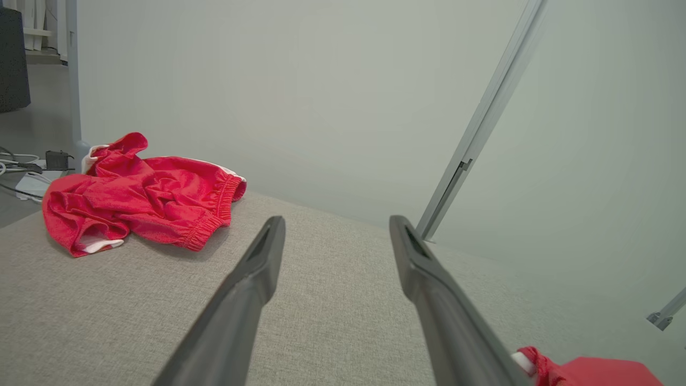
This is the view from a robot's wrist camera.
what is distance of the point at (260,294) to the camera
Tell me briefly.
It's about 77 mm away.

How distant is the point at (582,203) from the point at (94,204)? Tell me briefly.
roughly 1062 mm

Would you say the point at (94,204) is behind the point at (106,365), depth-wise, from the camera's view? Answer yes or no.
Yes

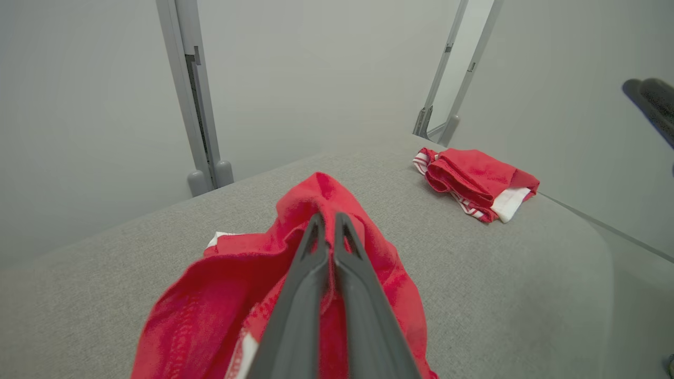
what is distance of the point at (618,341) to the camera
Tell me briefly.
It's about 269 mm away.

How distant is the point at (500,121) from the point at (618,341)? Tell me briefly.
roughly 918 mm

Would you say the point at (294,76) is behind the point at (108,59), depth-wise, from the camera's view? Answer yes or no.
Yes

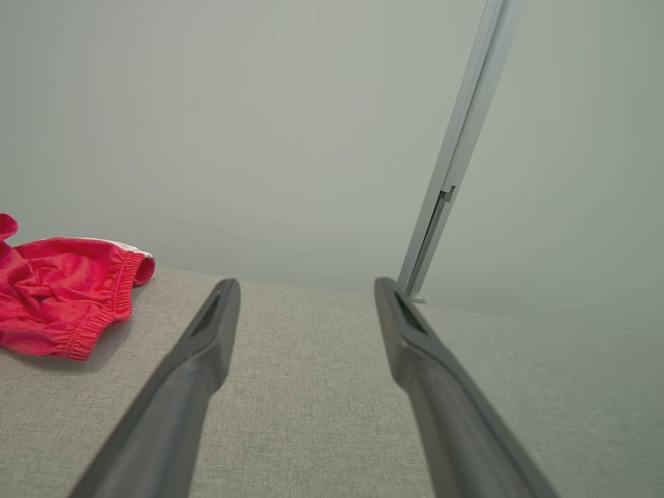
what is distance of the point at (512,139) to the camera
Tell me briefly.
It's about 693 mm away.

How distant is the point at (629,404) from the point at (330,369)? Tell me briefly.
roughly 315 mm

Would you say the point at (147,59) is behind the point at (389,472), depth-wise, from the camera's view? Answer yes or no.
Yes

